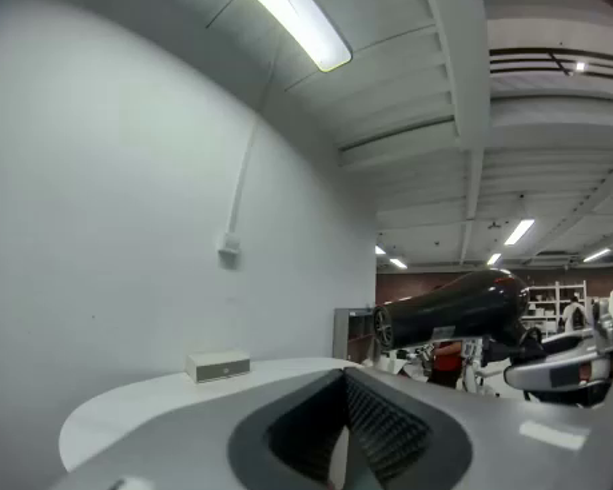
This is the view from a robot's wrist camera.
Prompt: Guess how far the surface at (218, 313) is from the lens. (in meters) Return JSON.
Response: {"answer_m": 0.866}

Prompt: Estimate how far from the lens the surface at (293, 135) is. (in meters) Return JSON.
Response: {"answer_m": 1.417}

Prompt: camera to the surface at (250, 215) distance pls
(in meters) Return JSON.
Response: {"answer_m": 1.077}

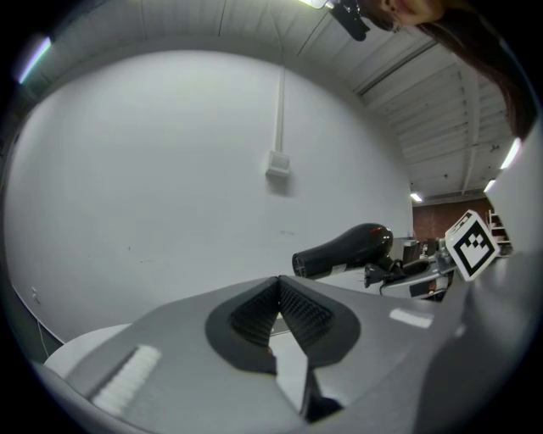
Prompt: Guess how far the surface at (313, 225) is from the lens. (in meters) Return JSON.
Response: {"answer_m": 0.543}

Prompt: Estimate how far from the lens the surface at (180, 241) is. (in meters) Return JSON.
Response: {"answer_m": 0.357}

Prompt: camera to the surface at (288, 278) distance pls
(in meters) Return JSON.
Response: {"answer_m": 0.102}

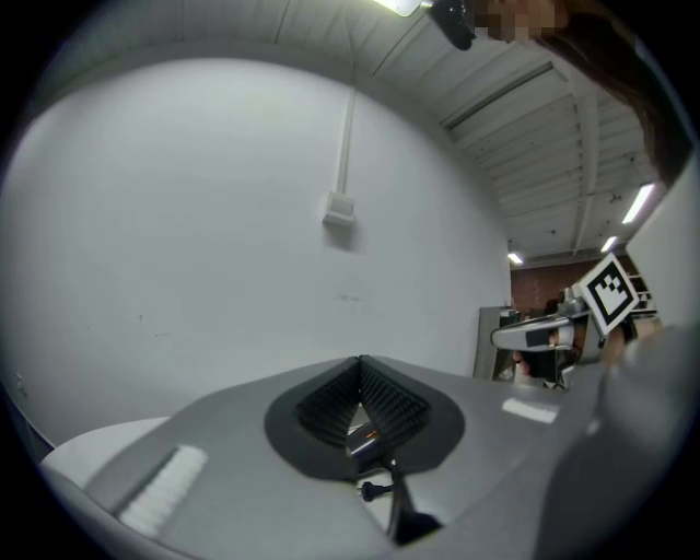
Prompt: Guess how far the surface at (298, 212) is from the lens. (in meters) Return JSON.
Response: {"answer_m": 0.436}

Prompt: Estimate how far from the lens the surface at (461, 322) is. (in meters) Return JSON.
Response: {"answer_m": 0.777}

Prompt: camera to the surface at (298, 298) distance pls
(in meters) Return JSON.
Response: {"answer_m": 0.422}

